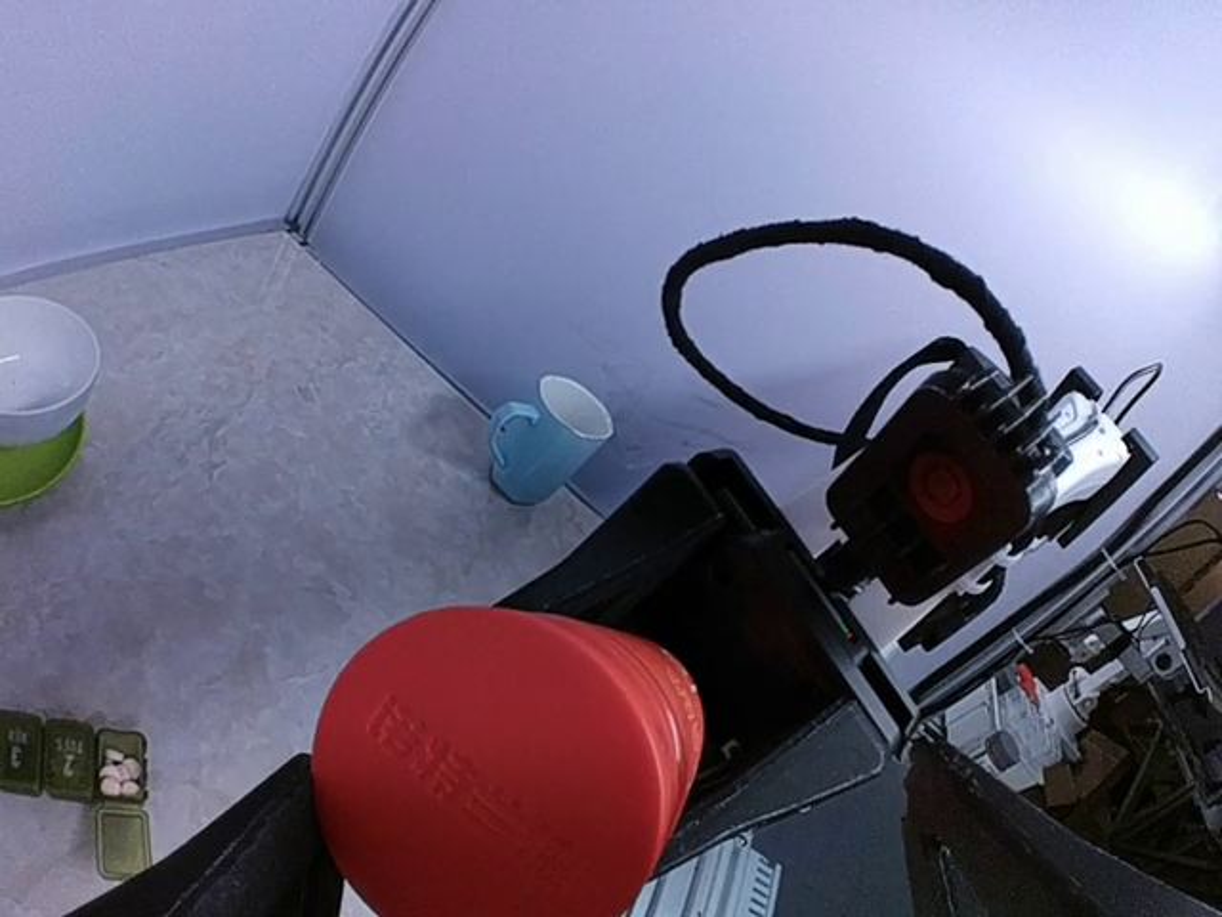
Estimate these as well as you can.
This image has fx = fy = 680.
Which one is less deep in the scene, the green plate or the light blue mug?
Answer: green plate
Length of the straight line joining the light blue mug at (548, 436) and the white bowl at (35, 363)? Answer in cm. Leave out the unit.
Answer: 42.8
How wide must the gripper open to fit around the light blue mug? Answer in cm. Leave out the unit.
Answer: 8.8
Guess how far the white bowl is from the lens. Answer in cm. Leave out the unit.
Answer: 34.7
